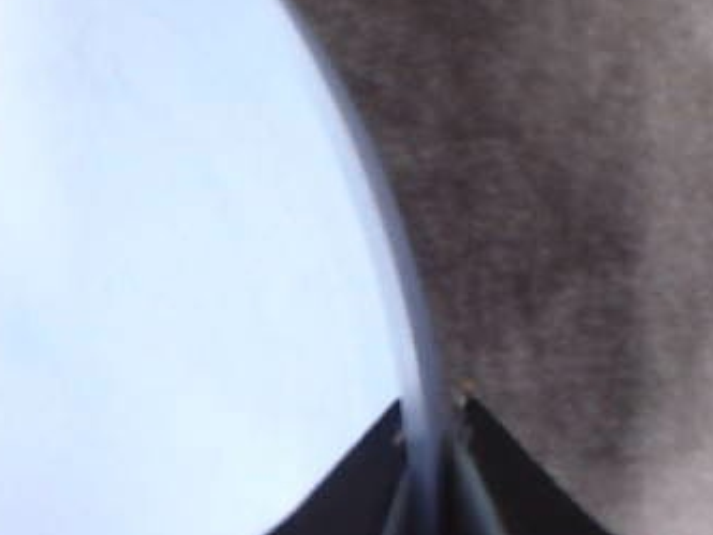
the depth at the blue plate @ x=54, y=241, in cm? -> Roughly 19.2 cm.
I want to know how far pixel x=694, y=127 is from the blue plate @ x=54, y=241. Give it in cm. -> Roughly 12.0 cm.
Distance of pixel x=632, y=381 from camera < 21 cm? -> Yes.
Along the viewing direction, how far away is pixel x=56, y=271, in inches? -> Roughly 7.6 in.
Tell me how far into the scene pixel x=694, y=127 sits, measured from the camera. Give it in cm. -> Roughly 15.5 cm.
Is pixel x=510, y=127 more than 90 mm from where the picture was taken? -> Yes.
